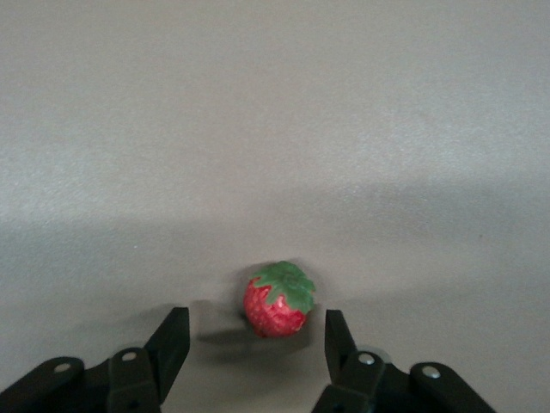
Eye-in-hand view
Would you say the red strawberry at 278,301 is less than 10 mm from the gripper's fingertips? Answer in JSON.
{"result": false}
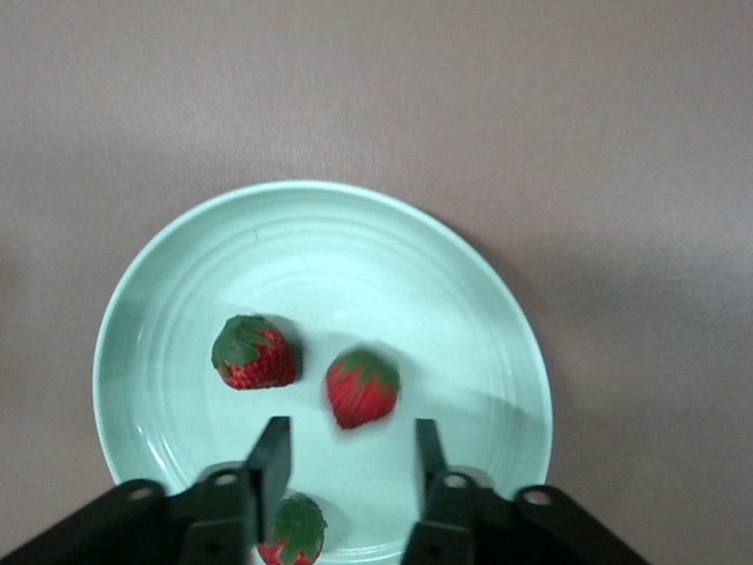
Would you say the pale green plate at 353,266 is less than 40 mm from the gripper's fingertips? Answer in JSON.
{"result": false}
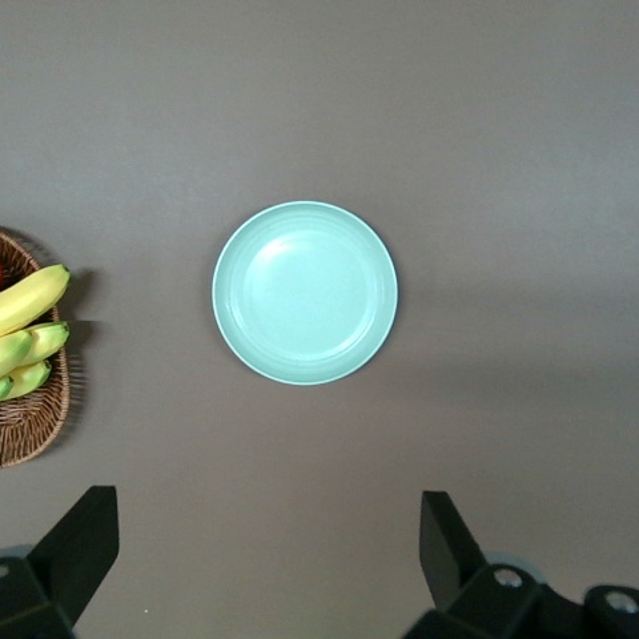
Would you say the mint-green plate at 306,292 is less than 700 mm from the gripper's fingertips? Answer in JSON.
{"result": true}
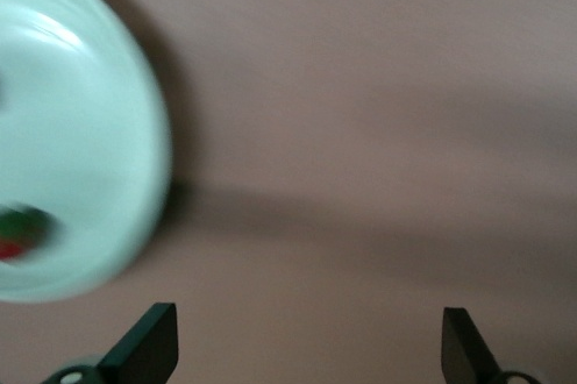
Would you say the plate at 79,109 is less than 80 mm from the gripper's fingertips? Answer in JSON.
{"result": false}
